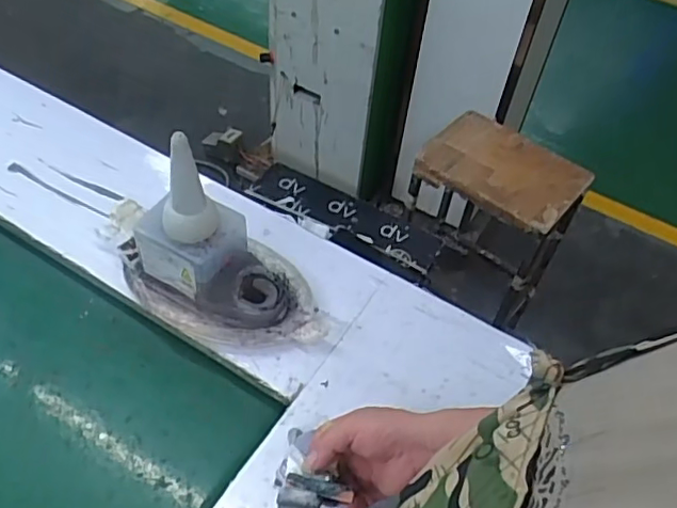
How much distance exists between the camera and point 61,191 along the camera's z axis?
1.009 meters

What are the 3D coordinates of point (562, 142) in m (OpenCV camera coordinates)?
(0.863, -0.430, 2.390)

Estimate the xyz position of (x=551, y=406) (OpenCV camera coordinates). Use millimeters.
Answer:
(115, 82, 336)

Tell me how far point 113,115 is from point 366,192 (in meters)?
1.224

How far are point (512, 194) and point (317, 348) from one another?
677 millimetres

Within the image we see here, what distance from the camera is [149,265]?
0.846 m

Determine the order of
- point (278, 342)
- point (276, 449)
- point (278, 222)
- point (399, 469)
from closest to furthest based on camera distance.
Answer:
point (399, 469) < point (276, 449) < point (278, 342) < point (278, 222)

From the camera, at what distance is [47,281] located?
3.146 ft

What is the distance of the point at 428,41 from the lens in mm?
1656

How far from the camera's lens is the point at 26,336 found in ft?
2.908

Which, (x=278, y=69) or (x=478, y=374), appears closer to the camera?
(x=478, y=374)

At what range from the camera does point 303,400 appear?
0.792m

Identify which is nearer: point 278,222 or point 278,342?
point 278,342

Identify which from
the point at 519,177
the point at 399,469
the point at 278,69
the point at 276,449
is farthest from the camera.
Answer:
the point at 278,69

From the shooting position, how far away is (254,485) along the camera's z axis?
2.347ft

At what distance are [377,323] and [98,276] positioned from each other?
1.353ft

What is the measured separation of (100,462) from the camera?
2.547ft

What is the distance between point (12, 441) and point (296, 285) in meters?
0.412

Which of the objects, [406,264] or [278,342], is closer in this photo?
[278,342]

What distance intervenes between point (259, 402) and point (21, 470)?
298 mm

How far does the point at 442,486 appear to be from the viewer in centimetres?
34.4

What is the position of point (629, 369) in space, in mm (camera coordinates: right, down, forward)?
(145, 58, 310)

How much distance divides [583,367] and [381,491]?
0.336 m
